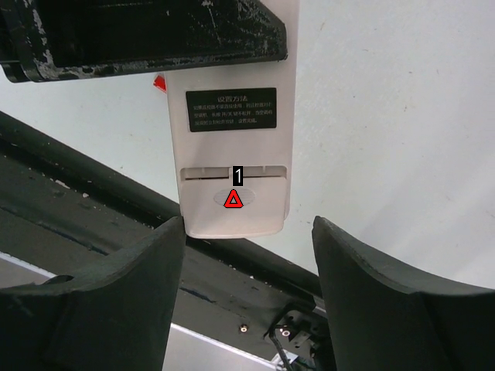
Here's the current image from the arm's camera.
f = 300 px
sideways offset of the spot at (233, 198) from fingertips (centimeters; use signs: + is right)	-0.7
